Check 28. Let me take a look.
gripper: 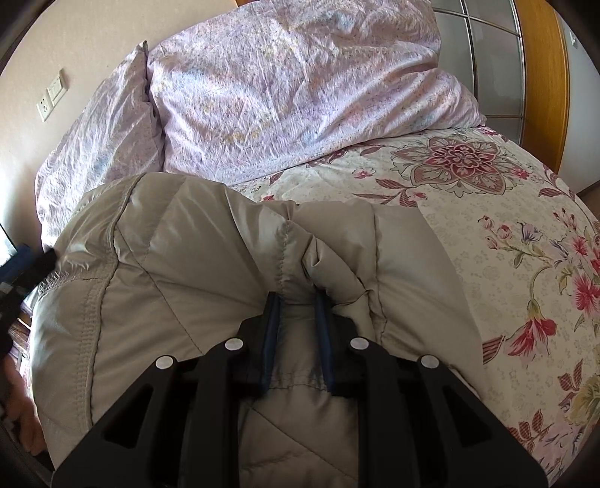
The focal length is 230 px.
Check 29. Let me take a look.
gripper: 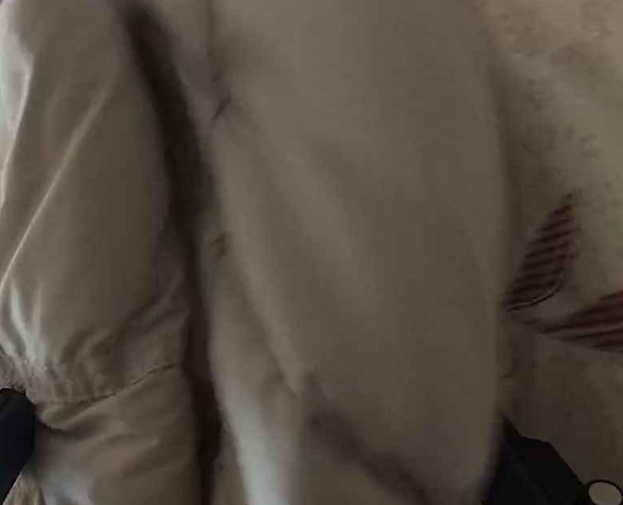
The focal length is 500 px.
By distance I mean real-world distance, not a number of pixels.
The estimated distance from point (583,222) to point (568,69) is 0.036 m.
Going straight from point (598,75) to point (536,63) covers 0.017 m.
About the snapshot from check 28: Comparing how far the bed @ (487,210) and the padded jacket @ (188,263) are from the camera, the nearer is the padded jacket.
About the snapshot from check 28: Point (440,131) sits 0.291 m from the camera.
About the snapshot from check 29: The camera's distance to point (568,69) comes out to 0.102 m.
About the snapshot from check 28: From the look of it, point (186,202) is 0.116 m from the camera.
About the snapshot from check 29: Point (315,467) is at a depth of 0.072 m.
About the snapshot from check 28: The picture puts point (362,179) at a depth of 0.248 m.
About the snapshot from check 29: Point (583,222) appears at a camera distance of 0.099 m.
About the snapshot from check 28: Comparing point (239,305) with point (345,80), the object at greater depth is point (345,80).
